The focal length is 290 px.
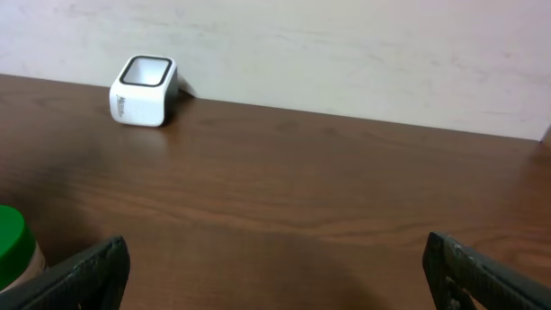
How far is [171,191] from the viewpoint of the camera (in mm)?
354

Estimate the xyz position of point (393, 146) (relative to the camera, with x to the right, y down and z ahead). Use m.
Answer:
(0.210, -0.014, 0.523)

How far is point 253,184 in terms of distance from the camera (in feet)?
1.26

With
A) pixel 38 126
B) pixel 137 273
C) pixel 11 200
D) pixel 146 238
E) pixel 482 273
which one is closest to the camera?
pixel 482 273

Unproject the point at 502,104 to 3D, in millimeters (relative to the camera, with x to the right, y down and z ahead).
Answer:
(448, -99, 576)

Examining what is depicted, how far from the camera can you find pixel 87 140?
426 millimetres

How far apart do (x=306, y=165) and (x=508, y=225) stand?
27.0 centimetres

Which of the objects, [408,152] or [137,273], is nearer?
[137,273]

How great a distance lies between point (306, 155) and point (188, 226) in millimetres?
222

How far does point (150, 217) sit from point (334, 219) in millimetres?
209

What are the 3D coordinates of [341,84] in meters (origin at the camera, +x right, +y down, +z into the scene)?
(0.128, -0.137, 0.571)

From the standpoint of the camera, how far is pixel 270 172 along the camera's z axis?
41.1 centimetres

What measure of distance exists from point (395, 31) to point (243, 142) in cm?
33.4

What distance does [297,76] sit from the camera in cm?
56.7

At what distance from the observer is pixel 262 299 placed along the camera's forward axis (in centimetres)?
25.2

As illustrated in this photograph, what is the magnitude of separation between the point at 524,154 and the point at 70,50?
2.976ft

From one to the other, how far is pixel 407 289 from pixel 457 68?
17.68 inches

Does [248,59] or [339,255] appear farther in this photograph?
[248,59]

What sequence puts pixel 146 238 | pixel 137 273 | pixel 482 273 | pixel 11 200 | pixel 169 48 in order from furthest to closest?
pixel 169 48
pixel 11 200
pixel 146 238
pixel 137 273
pixel 482 273

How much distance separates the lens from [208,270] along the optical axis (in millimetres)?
269

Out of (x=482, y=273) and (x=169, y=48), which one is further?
(x=169, y=48)

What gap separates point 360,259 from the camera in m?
0.30

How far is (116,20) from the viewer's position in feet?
1.73
